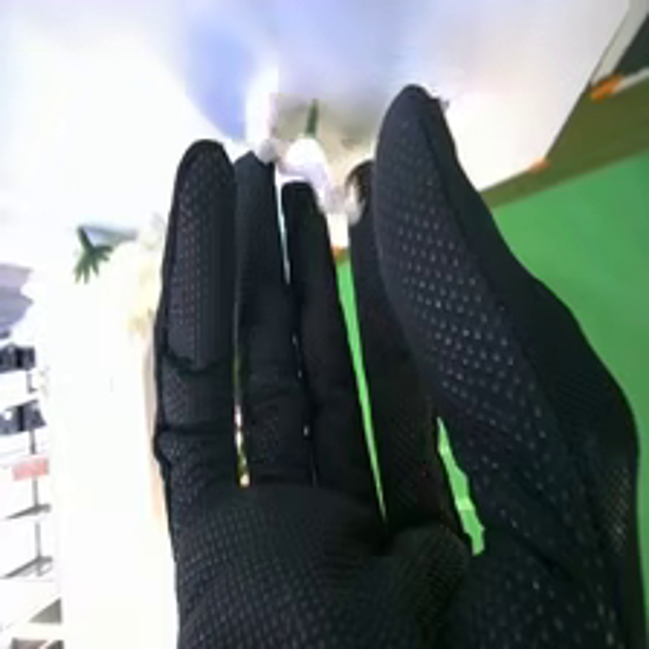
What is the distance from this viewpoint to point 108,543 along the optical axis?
8.802 feet

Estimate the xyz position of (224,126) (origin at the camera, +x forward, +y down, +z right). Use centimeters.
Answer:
(11.5, -3.9, -3.6)

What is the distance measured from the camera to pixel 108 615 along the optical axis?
8.745 ft

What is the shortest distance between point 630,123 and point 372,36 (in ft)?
0.645

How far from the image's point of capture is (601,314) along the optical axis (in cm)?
89.2

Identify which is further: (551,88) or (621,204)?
(621,204)

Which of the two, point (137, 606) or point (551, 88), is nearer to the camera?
point (551, 88)

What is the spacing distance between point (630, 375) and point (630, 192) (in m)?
0.274

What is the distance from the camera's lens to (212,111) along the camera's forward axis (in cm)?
11.5

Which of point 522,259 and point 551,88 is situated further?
point 522,259

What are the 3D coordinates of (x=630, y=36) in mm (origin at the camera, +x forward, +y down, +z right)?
(131, -65, 122)

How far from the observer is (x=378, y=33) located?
0.337 ft

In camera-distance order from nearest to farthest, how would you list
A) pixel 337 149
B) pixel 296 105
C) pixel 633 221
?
pixel 296 105 < pixel 337 149 < pixel 633 221

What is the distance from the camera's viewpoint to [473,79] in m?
0.132

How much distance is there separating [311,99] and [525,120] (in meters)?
0.121

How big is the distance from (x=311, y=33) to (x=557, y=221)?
3.505 ft

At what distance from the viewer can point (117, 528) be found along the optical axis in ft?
8.748

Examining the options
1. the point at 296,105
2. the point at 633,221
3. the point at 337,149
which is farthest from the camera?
the point at 633,221

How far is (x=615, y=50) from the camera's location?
5.37 inches

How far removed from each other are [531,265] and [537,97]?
95.0 centimetres

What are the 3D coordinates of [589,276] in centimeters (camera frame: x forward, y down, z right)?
(90.0, -7.1, 72.7)

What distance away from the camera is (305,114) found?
11.7 cm
